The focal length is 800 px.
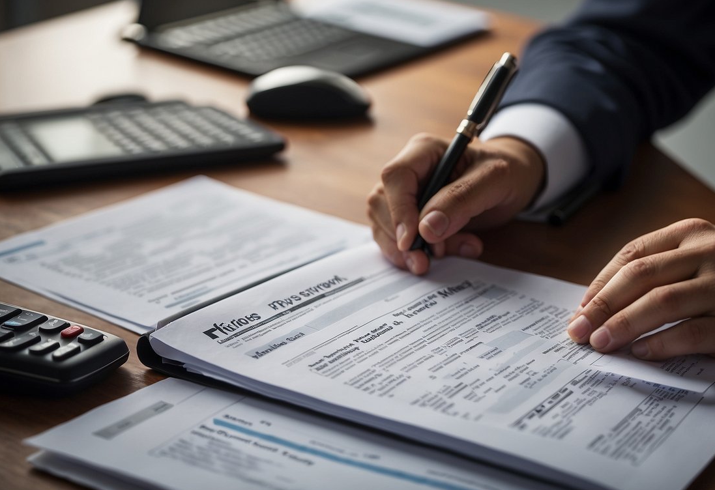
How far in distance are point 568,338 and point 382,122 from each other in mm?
526

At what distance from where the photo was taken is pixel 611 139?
859 mm

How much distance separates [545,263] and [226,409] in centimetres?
33

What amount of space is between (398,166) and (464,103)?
1.33 feet

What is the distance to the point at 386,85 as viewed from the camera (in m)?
1.15

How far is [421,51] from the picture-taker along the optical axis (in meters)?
1.26

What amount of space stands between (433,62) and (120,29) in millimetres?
519

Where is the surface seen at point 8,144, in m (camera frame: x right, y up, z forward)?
(-0.37, 0.11, 0.86)

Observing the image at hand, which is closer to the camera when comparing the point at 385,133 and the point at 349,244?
the point at 349,244

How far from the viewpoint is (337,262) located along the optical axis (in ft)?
2.18

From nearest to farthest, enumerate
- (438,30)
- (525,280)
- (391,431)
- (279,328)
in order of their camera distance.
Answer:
(391,431) < (279,328) < (525,280) < (438,30)

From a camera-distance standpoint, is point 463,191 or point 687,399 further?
point 463,191

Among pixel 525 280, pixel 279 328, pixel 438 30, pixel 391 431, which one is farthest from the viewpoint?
pixel 438 30

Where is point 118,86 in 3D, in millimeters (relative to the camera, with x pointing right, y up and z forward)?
(-328, 218, 1102)

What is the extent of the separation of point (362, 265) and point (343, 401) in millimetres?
206

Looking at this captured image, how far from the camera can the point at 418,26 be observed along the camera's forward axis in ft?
4.51

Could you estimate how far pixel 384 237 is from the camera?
68 cm

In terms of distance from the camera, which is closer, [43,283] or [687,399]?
[687,399]

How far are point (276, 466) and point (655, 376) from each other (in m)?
0.25

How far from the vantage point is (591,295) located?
59 centimetres

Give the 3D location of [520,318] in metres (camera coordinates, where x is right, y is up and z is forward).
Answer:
(0.12, -0.05, 0.59)

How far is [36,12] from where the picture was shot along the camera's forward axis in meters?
2.31

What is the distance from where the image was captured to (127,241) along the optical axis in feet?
2.35
